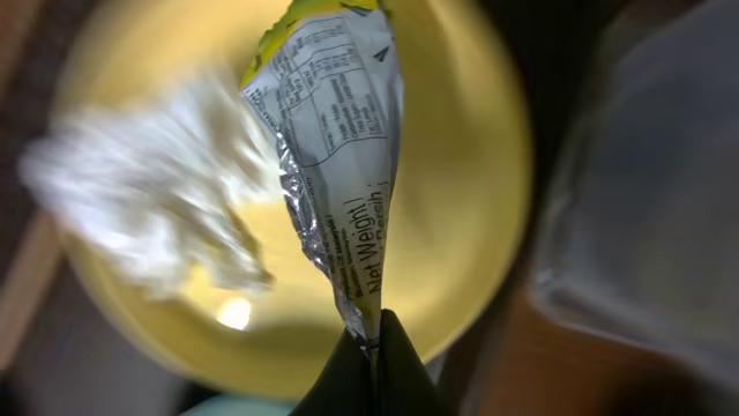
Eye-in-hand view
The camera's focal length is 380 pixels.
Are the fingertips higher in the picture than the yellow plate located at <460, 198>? Nope.
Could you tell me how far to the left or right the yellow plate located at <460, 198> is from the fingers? 4.0 cm to the right, more or less.
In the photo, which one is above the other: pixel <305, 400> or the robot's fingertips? In the photo, the robot's fingertips are above pixel <305, 400>.
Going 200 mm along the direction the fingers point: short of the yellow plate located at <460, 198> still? nope
